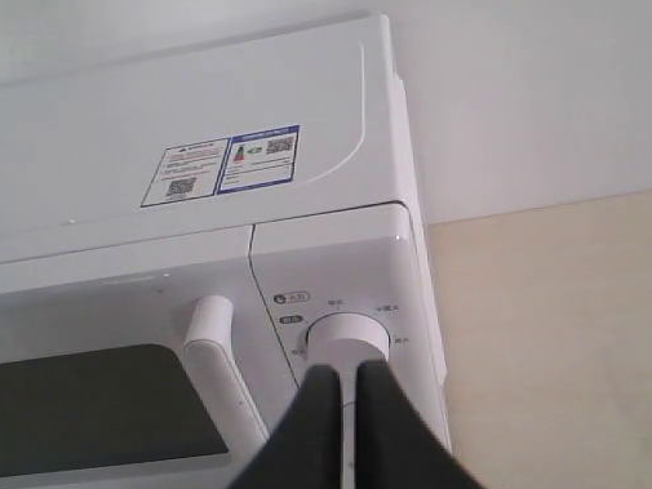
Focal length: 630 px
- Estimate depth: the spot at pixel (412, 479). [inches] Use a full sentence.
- From where the picture was taken, the spot at pixel (412, 479) is about 3.1 inches away.
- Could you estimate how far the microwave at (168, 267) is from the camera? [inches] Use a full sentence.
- The distance between the lens and the microwave at (168, 267) is 13.0 inches.
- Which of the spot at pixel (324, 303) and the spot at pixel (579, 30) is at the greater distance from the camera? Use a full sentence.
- Depth comparison of the spot at pixel (324, 303) and the spot at pixel (579, 30): the farther is the spot at pixel (579, 30).
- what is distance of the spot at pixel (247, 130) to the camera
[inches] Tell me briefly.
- The depth of the spot at pixel (247, 130) is 16.7 inches.
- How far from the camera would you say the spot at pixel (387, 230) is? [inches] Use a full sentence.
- Measured from the camera, the spot at pixel (387, 230) is 12.3 inches away.
